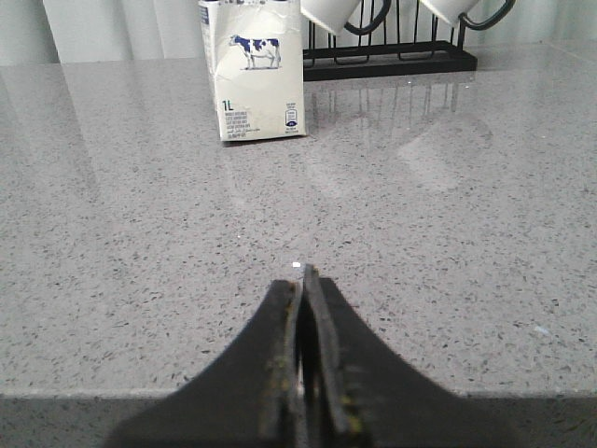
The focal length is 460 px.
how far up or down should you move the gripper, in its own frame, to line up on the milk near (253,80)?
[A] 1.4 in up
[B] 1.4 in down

A

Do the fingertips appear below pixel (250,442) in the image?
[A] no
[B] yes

A

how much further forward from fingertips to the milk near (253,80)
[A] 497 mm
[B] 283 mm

B

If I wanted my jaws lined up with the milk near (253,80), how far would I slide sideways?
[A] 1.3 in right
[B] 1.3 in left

B

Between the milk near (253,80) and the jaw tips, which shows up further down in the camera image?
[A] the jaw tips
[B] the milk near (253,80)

A

